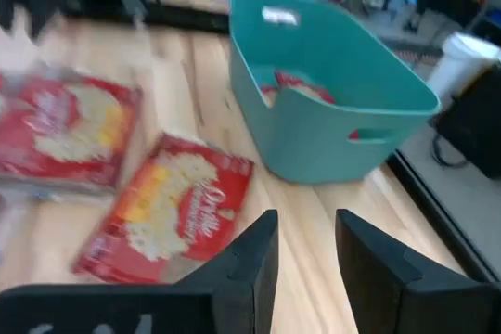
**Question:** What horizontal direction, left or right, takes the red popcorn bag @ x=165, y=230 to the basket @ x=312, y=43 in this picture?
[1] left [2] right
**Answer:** [2] right

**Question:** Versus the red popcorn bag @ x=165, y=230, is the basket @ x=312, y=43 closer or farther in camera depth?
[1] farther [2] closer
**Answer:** [1] farther

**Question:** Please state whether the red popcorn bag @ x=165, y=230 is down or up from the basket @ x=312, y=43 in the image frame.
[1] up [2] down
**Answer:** [2] down

